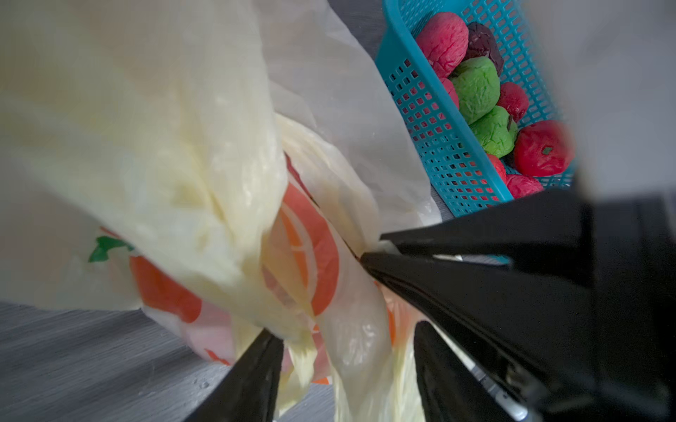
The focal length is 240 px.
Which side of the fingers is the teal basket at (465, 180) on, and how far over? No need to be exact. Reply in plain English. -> The side offset from the fingertips to the teal basket at (465, 180) works out to 0.13 m to the right.
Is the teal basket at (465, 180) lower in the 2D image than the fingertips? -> No.
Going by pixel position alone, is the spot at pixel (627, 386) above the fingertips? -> No.
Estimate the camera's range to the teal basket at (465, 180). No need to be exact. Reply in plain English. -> The teal basket at (465, 180) appears at a camera distance of 0.25 m.
